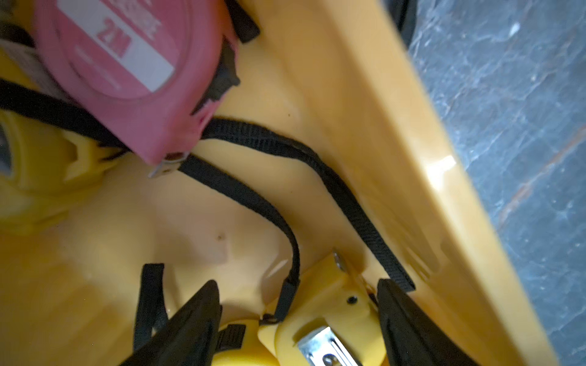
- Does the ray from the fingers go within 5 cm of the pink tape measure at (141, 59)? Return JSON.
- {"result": false}
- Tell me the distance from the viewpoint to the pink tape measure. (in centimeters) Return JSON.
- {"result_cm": 6}
